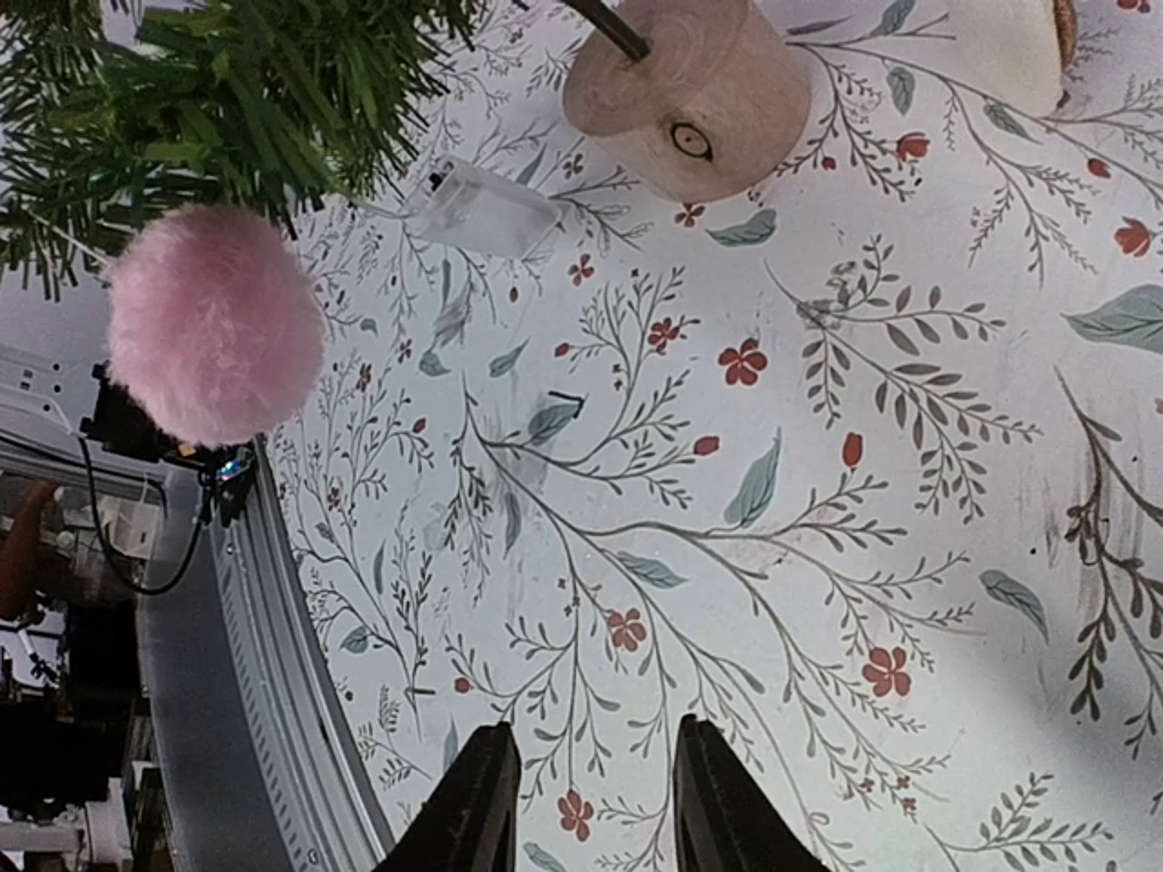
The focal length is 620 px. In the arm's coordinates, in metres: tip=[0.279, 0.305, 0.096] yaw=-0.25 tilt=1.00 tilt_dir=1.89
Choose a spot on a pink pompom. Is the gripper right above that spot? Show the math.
Pink pompom: at (215, 327)
Going straight down, the gripper lands at: (796, 695)
Offset right in the picture ~ -0.045 m
Offset up in the picture ~ 0.073 m
Picture right, in the arm's axes = (cos(yaw), sin(yaw)) = (cos(-0.25), sin(-0.25)) = (0.969, -0.247)
Picture up, in the arm's axes = (-sin(yaw), cos(yaw)) = (0.247, 0.969)
Move = offset right * picture right + offset up * picture up = -0.045 * (0.969, -0.247) + 0.073 * (0.247, 0.969) = (-0.026, 0.082) m
Target = tip + move = (0.279, 0.305) + (-0.026, 0.082) = (0.253, 0.387) m
Length of the move = sqrt((-0.026)**2 + 0.082**2) = 0.086 m
Lined up (within 0.02 m)? 0.086 >= 0.02, so no
